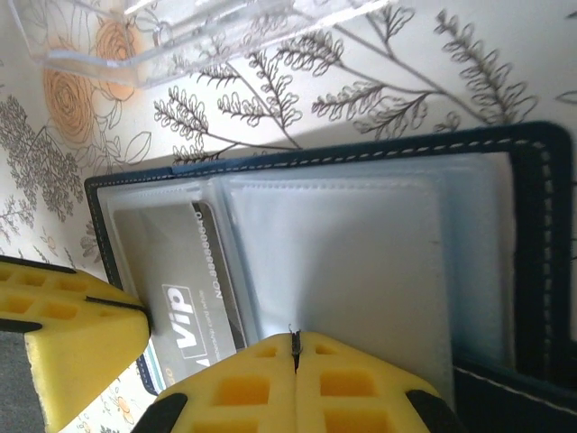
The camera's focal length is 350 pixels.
forward reach from the jaw tips to the dark grey credit card seen at [171, 243] (inches):
1.1
pre-approach gripper alignment for the dark grey credit card seen at [171, 243] (inches; positive means right and down):
(-1.5, -0.7)
